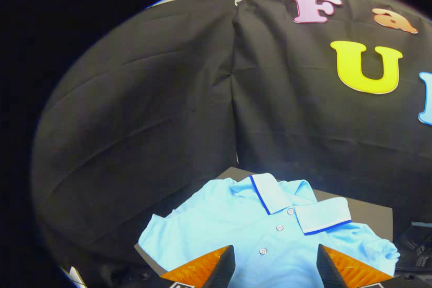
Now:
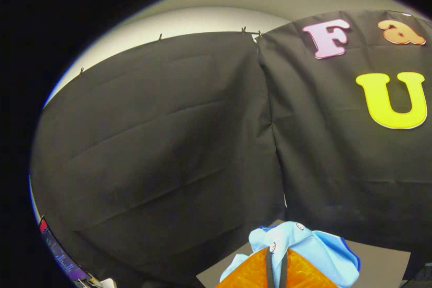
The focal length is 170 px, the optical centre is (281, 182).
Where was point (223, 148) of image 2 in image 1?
[175, 97]
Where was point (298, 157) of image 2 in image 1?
[254, 110]
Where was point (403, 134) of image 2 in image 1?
[369, 97]
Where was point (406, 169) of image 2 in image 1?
[369, 131]
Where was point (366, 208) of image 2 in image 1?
[323, 167]
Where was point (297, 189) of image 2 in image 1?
[251, 144]
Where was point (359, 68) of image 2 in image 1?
[337, 35]
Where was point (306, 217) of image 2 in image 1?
hidden
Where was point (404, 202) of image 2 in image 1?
[364, 164]
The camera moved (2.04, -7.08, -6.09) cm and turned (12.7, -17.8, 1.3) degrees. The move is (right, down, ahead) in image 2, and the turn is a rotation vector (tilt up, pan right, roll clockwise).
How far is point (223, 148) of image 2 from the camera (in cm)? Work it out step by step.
Match in image 1: (175, 97)
Lens distortion: too large to triangulate
Depth ≈ 73.3 cm
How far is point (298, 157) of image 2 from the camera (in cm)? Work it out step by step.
Match in image 1: (254, 110)
Lens distortion: too large to triangulate
Depth ≈ 89.0 cm
